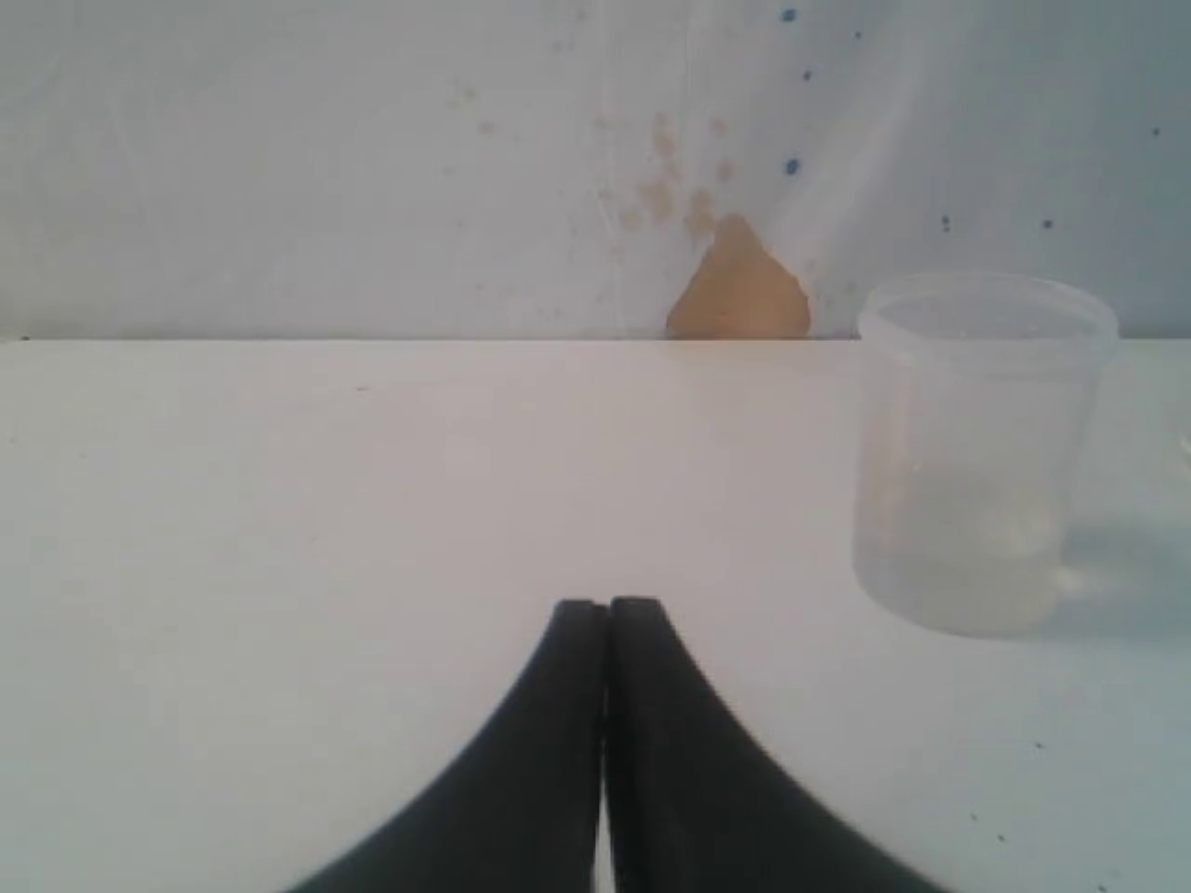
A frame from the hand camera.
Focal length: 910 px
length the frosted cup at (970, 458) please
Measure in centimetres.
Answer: 15.8 centimetres
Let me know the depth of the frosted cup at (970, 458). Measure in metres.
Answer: 0.368 metres
